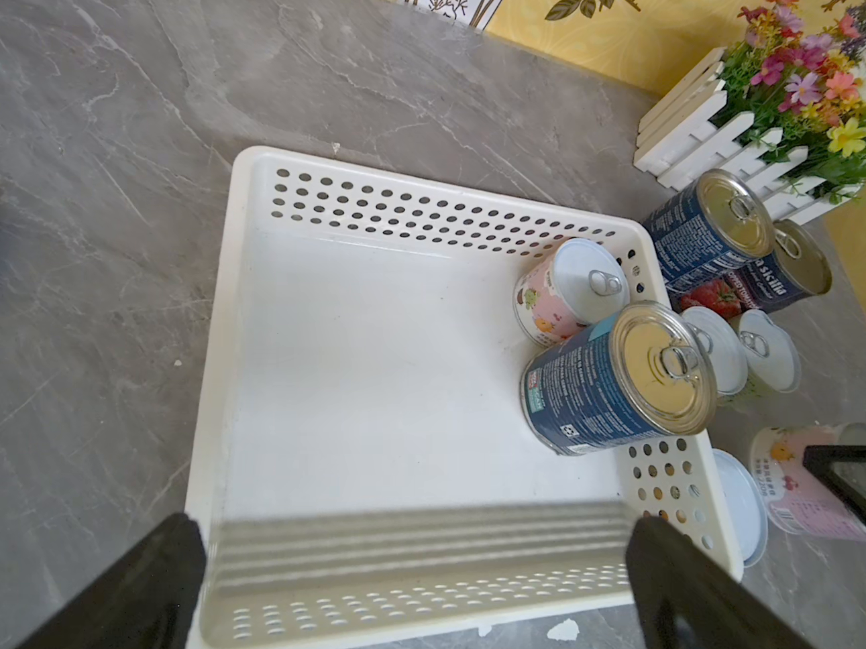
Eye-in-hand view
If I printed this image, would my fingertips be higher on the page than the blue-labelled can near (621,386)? no
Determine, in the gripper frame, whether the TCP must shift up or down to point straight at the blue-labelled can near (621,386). down
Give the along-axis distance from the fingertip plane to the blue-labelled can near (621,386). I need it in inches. 6.5 inches
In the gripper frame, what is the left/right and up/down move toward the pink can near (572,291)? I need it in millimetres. 134 millimetres to the right, then 80 millimetres down
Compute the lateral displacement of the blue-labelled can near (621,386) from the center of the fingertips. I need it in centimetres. 13.6 centimetres to the right
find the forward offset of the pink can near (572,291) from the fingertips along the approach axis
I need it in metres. 0.262 metres
